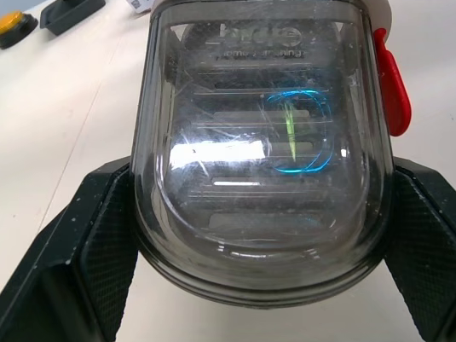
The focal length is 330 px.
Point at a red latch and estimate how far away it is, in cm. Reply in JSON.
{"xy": [391, 95], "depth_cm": 9.5}
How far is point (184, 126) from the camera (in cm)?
8.5
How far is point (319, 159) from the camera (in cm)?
8.0
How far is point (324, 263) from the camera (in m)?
0.072
